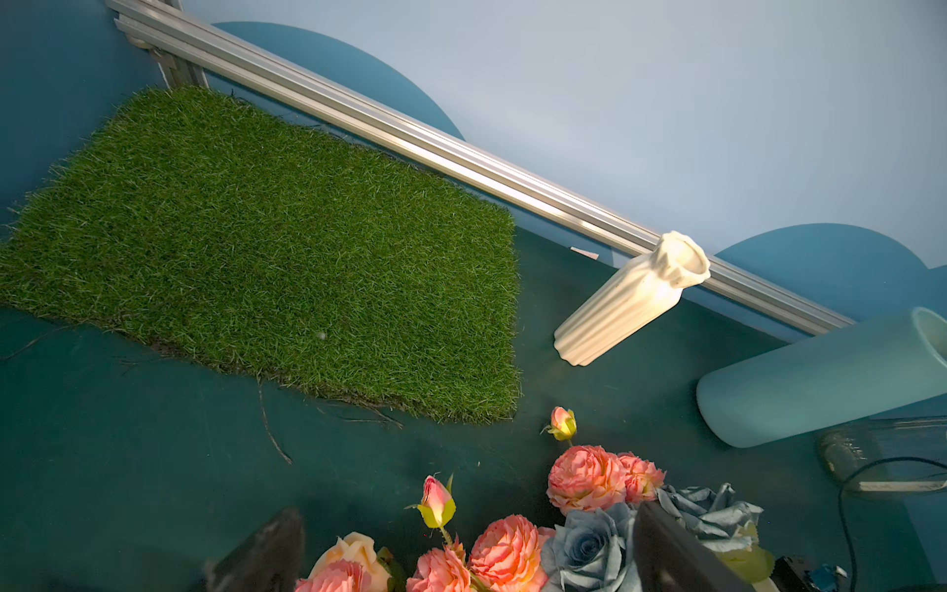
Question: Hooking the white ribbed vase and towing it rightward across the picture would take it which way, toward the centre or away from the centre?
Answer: away from the centre

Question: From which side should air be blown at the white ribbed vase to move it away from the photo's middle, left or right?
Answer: left

